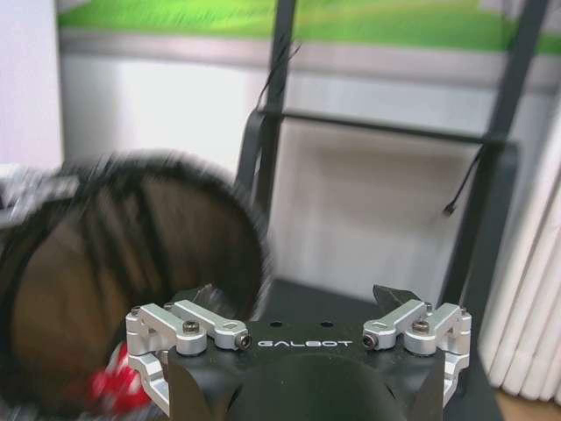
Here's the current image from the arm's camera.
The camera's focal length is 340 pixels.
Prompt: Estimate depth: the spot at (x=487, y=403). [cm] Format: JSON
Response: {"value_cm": 66.8}

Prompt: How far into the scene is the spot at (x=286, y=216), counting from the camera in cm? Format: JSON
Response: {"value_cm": 107.7}

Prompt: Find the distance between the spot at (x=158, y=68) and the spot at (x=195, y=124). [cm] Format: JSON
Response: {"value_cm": 21.9}

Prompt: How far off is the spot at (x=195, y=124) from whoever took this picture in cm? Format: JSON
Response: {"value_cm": 111.3}

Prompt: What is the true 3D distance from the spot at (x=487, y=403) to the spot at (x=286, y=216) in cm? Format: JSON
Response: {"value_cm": 66.9}

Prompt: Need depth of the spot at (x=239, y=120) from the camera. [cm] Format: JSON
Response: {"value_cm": 105.1}

